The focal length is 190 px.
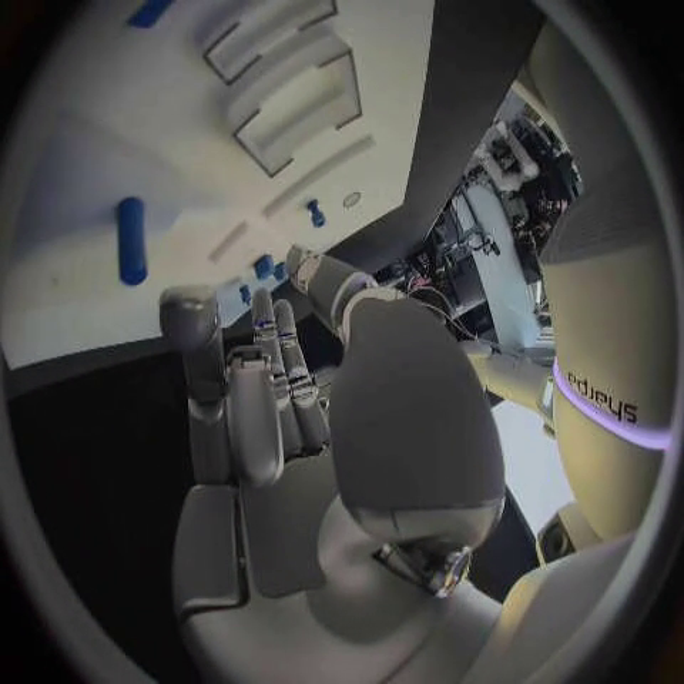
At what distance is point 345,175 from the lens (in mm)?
153

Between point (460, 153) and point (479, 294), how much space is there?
56.86 inches

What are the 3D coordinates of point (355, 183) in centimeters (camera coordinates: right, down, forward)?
(1.9, -13.0, 17.0)

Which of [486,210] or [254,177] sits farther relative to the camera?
[486,210]

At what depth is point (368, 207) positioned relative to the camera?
0.232m

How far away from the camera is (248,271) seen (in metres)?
0.226

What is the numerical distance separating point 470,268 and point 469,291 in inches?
6.52

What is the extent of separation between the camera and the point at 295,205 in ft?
0.524

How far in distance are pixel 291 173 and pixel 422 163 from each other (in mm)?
173

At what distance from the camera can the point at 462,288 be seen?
1.260 metres

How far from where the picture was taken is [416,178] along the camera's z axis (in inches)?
8.55

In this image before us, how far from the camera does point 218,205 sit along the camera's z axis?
0.115 meters

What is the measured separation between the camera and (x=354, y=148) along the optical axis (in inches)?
5.03

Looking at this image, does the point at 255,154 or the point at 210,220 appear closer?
the point at 255,154

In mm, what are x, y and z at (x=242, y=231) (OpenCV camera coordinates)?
(-88, -83, 156)

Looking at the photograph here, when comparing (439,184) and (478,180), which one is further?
(478,180)

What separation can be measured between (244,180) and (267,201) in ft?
0.105
